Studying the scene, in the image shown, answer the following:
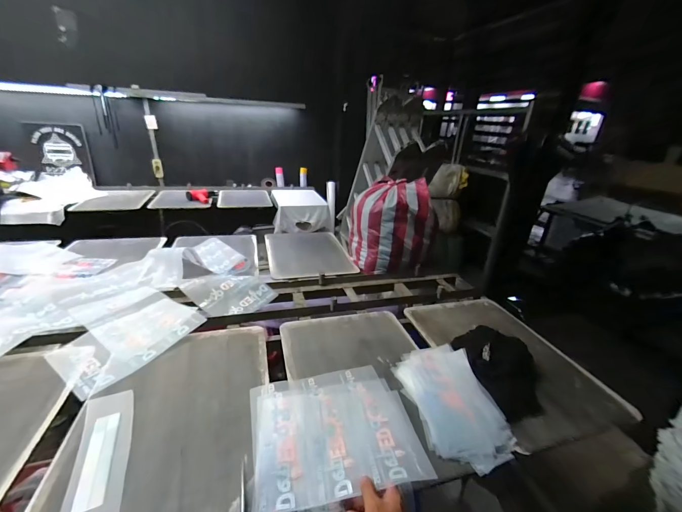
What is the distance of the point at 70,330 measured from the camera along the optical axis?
35.31 inches

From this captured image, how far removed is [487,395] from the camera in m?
0.741

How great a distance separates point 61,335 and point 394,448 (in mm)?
987

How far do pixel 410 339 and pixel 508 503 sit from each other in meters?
0.976

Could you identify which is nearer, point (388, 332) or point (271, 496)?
point (271, 496)

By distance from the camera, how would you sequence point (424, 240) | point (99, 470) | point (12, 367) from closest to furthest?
point (99, 470) < point (12, 367) < point (424, 240)

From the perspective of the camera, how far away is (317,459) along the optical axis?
60.2 cm

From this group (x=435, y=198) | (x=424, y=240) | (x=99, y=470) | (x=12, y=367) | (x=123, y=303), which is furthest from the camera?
(x=435, y=198)

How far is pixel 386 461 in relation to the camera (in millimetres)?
581

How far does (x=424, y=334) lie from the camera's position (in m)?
1.014

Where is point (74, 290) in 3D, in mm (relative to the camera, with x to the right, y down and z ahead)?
(-977, 125, 1087)

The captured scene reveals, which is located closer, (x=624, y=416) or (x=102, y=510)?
(x=102, y=510)

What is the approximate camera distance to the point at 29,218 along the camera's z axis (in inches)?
79.42

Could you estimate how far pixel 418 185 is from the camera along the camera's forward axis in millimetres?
1320

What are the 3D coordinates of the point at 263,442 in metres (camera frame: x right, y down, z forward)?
(-0.160, 0.386, 0.616)

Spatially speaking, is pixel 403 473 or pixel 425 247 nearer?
pixel 403 473

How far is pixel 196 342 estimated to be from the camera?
2.899ft

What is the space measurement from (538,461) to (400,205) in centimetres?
140.8

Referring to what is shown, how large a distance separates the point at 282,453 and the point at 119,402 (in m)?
0.419

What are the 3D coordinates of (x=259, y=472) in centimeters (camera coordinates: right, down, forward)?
(-15.6, 41.3, 56.6)

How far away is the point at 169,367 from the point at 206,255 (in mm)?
740

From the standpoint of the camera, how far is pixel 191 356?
84.0cm

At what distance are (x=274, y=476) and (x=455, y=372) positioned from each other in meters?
0.508
